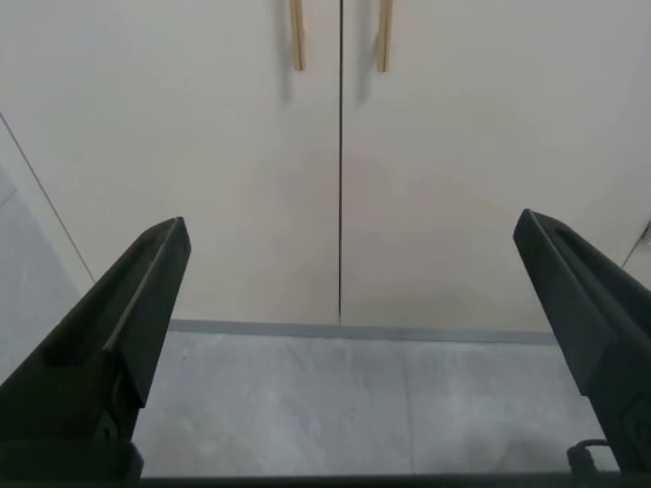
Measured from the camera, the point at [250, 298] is 69.6 centimetres away.
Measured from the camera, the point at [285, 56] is 43.3 centimetres away.
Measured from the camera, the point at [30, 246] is 59.1 centimetres away.
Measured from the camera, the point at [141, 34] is 42.8 centimetres away.
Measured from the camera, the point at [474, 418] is 72.1 centimetres away.
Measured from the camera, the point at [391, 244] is 60.0 centimetres away.
